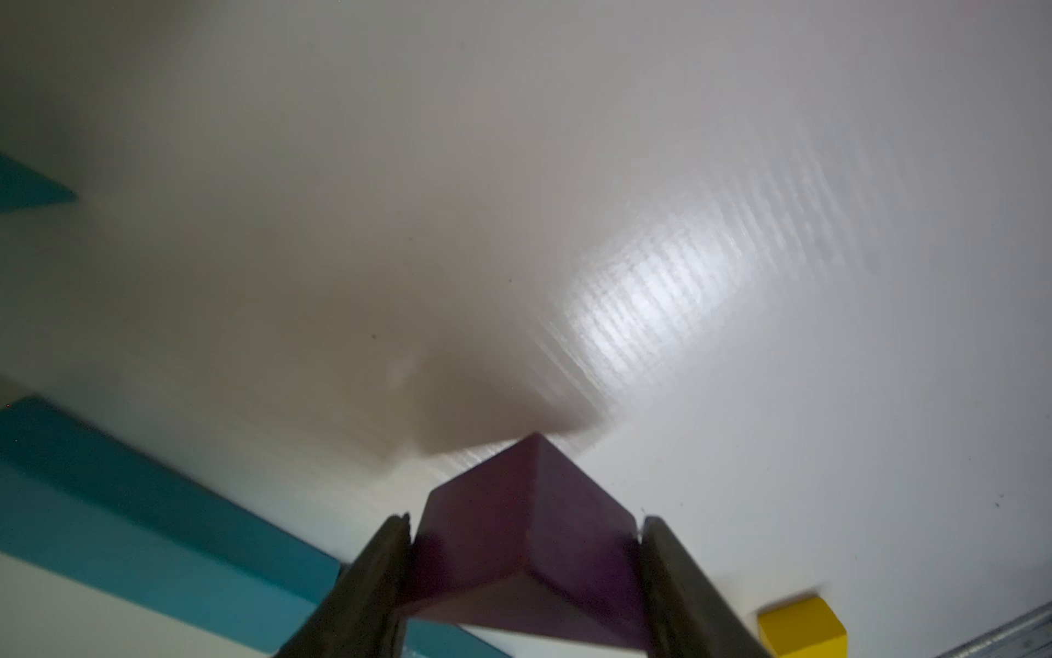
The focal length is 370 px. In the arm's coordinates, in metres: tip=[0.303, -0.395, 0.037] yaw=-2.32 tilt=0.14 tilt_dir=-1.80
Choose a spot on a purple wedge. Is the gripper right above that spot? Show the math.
Purple wedge: at (529, 531)
Going straight down, the gripper lands at: (525, 535)
Offset right in the picture ~ -0.001 m
Offset up in the picture ~ 0.026 m
Picture right, in the arm's axes = (cos(yaw), sin(yaw)) = (cos(-2.32), sin(-2.32)) = (-0.681, -0.732)
Picture up, in the arm's axes = (-sin(yaw), cos(yaw)) = (0.732, -0.681)
Move = offset right * picture right + offset up * picture up = -0.001 * (-0.681, -0.732) + 0.026 * (0.732, -0.681) = (0.020, -0.017) m
Goal = tip + move = (0.303, -0.395) + (0.020, -0.017) = (0.323, -0.412) m
Distance to move = sqrt(0.020**2 + (-0.017)**2) = 0.026 m
Lined up (within 0.02 m)? 0.026 >= 0.02, so no
